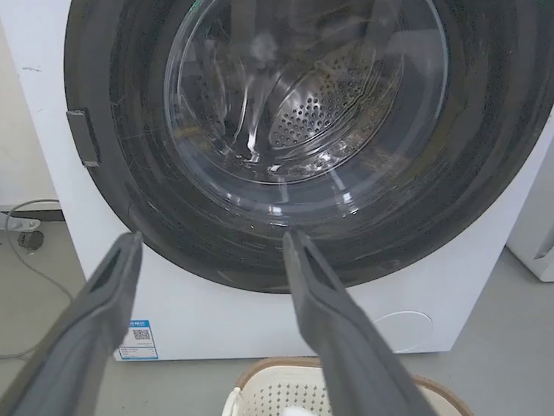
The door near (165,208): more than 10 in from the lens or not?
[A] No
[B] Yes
B

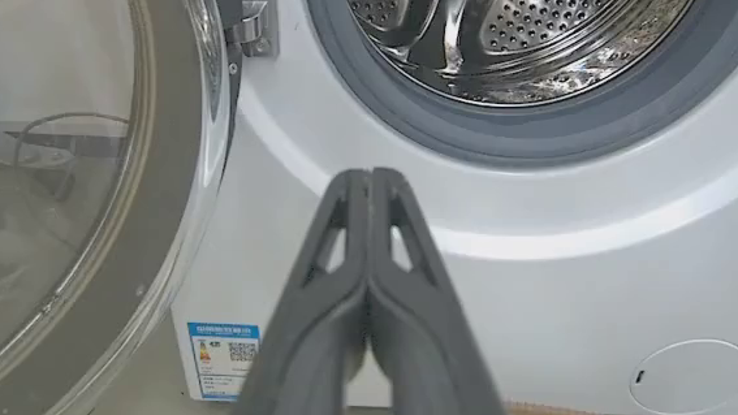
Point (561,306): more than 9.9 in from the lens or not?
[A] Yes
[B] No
A

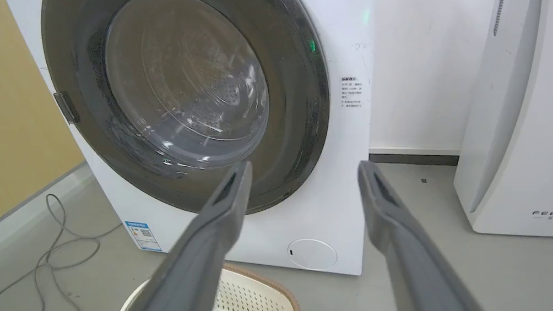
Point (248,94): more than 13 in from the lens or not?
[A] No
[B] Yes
B

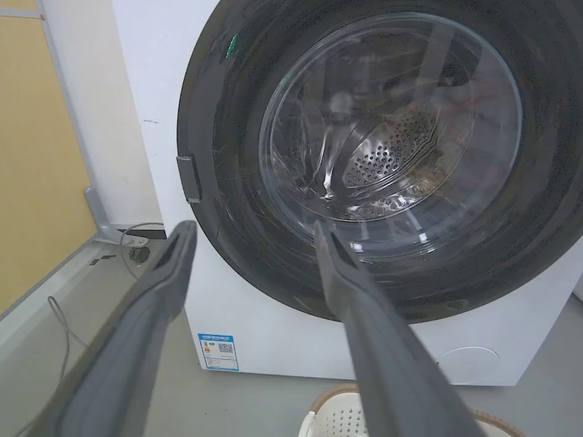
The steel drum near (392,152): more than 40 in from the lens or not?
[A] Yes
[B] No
B

